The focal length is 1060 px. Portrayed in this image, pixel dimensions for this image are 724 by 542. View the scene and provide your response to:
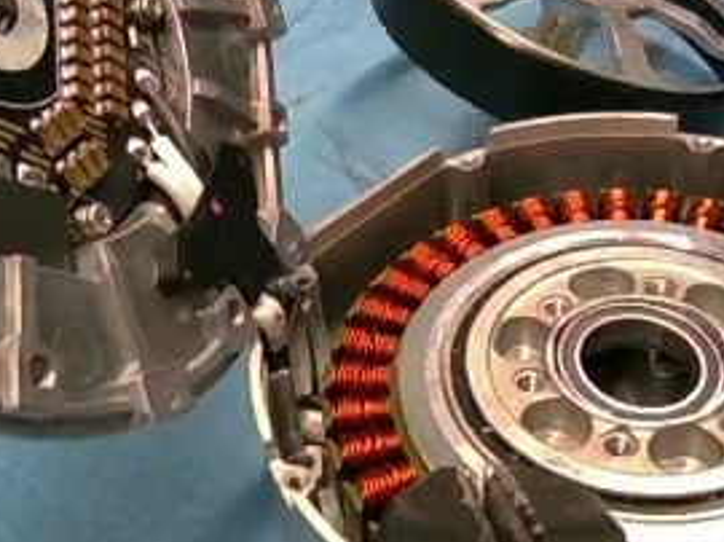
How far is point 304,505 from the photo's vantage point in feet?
0.365

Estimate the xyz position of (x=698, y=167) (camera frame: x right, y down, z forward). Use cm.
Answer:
(5.0, -1.5, 15.9)

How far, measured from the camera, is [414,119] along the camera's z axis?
0.769ft

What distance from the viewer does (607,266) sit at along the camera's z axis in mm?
144

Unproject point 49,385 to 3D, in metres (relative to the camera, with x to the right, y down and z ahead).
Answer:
(-0.029, 0.011, 0.098)

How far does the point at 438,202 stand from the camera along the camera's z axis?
0.161m

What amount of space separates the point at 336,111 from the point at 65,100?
0.122m

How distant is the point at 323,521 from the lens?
0.363 ft

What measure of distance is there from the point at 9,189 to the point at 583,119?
89 millimetres

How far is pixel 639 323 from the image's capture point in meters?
0.137

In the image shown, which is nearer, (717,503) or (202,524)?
(717,503)

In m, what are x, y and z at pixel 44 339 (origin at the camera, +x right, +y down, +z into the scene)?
(-0.030, 0.007, 0.102)

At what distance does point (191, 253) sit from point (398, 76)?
13.6cm

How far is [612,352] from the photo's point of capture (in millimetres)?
140

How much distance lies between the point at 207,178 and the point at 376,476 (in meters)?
0.041

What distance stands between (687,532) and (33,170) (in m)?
0.079

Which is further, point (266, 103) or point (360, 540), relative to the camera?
point (266, 103)

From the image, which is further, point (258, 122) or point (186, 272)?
point (258, 122)

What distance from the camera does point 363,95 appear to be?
244mm

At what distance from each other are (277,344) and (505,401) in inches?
1.15

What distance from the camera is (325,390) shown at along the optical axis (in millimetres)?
136
